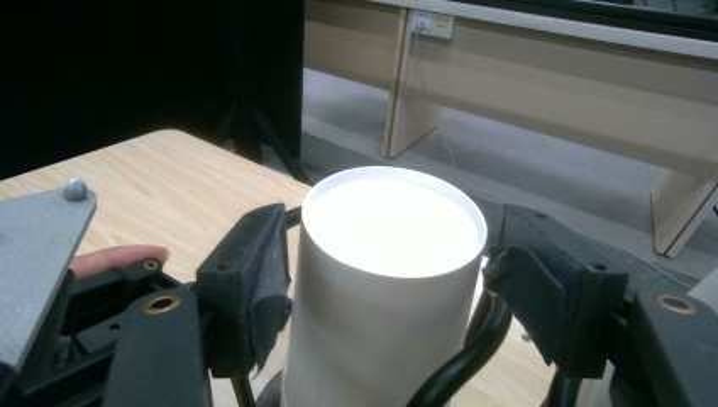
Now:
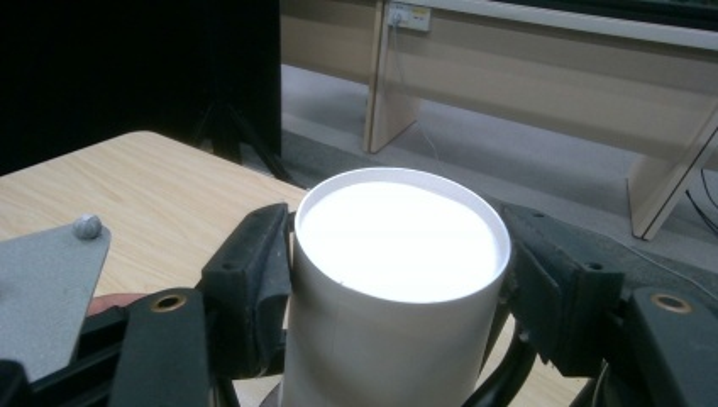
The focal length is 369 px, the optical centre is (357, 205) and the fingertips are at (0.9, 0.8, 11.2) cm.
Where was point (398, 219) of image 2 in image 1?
[392, 213]
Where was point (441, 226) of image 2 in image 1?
[429, 221]
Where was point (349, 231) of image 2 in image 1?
[347, 222]
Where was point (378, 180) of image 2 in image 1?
[378, 178]
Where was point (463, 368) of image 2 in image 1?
[439, 345]
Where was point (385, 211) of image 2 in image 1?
[381, 206]
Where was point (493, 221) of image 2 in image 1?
[475, 213]
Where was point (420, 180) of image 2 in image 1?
[416, 179]
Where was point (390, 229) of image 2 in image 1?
[383, 222]
